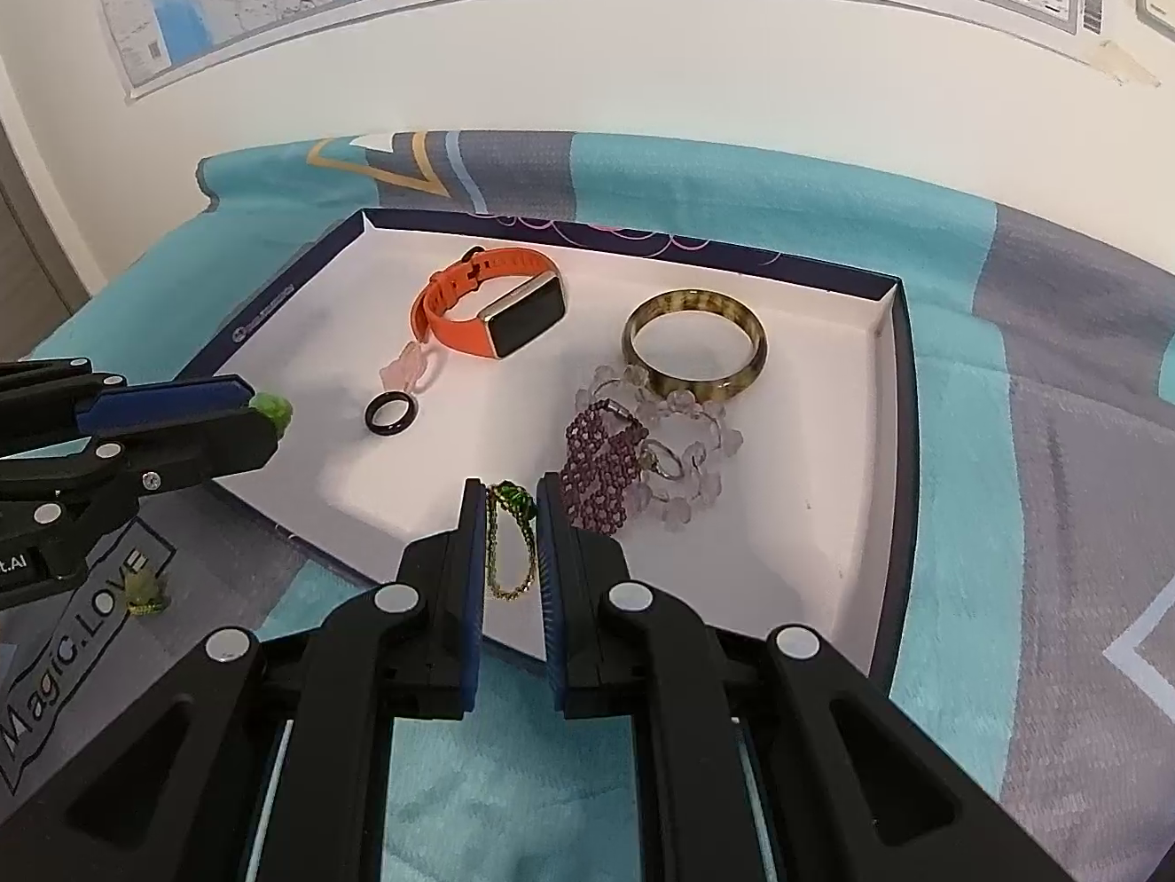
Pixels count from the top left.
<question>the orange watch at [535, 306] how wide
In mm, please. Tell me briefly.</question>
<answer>A grasp on the orange watch at [535, 306] requires a jaw opening of about 67 millimetres.</answer>
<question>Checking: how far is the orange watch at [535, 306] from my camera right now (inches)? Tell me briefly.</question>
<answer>The camera is separated from the orange watch at [535, 306] by 9.3 inches.</answer>
